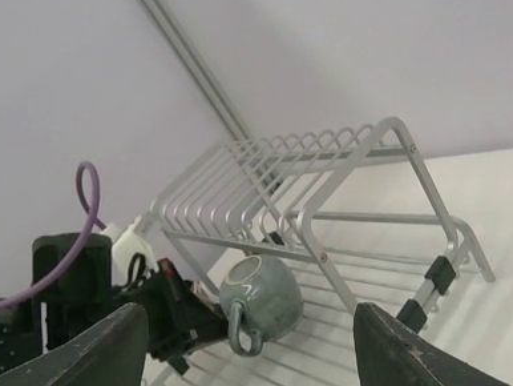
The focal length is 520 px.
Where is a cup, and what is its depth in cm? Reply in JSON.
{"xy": [259, 294], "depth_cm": 61.4}
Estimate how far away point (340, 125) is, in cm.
92.5
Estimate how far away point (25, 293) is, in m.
0.440
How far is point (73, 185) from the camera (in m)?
0.876
